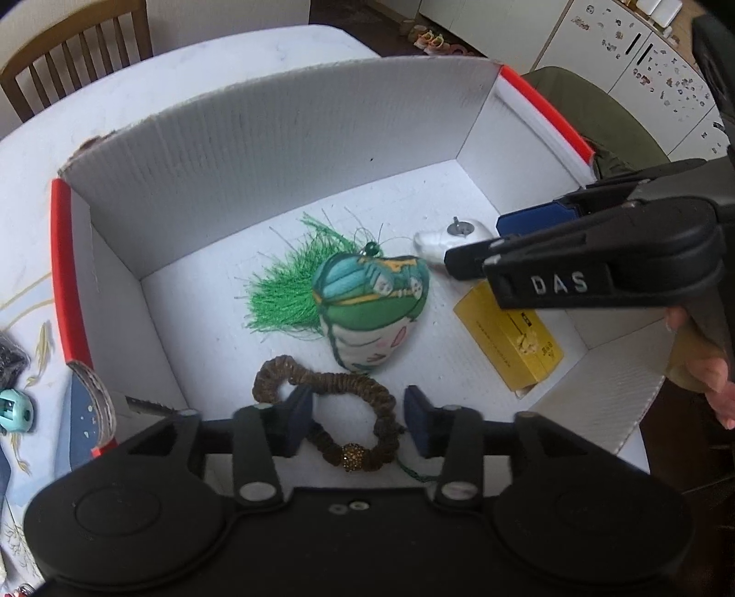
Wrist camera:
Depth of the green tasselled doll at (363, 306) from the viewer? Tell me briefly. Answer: It's about 15.0 centimeters away.
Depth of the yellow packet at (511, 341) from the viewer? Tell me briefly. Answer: It's about 18.7 centimeters away.
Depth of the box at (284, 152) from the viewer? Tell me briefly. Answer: It's about 17.8 centimeters away.
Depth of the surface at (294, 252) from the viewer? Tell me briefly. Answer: It's about 21.9 centimeters away.
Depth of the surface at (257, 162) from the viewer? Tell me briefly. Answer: It's about 17.3 centimeters away.
